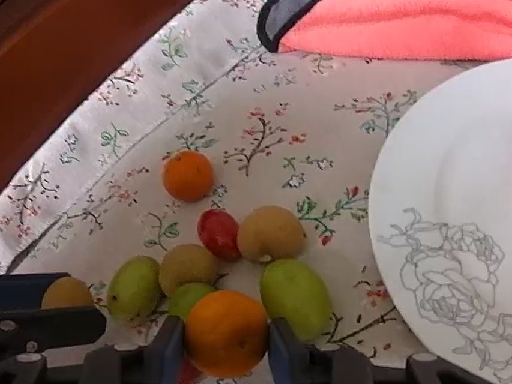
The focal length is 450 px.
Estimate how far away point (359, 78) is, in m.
0.276
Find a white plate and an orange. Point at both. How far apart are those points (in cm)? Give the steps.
White plate: at (439, 203), depth ≈ 18.7 cm
Orange: at (225, 331), depth ≈ 13.3 cm
Difference across the image ≈ 10.6 cm
Depth difference = 18.7 - 13.3 = 5.4 cm
Straight-line distance = √(difference across the image² + depth difference²) = √(10.6² + 5.4²) = 11.9 cm
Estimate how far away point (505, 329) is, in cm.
13.8
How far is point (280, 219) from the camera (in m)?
0.202
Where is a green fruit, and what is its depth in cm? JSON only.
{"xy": [295, 299], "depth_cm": 17.3}
